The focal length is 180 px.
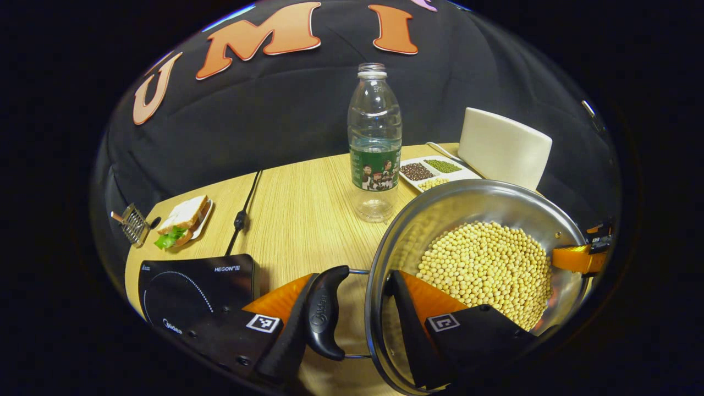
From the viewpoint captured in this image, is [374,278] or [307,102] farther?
[307,102]

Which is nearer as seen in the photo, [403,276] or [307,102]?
[403,276]

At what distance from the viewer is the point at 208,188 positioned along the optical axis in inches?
15.05

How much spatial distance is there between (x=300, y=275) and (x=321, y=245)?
56 millimetres

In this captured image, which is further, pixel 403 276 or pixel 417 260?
pixel 417 260

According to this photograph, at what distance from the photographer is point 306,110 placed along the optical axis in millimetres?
397

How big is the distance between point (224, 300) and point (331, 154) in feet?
1.59

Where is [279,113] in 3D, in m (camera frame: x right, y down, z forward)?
(-0.193, -0.261, 0.381)

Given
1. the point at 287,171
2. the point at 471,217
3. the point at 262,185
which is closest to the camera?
the point at 471,217

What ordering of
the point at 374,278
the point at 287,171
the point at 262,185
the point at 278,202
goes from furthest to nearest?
1. the point at 287,171
2. the point at 262,185
3. the point at 278,202
4. the point at 374,278

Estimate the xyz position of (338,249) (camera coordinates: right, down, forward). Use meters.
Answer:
(-0.017, 0.073, 0.214)

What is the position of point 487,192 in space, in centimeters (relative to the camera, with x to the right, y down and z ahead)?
(17.3, -1.0, 17.3)

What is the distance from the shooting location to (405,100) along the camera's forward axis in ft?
1.43

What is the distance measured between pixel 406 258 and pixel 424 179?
189 millimetres

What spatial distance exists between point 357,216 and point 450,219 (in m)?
0.14

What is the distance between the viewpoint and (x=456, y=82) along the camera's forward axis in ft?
1.33

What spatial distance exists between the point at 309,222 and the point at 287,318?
0.637ft

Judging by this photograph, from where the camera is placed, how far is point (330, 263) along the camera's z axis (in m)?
0.20

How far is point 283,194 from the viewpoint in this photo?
329 mm

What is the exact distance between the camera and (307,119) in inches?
16.39

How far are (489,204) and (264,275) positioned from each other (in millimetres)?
308

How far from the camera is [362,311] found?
0.475ft

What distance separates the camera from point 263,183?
0.37 m
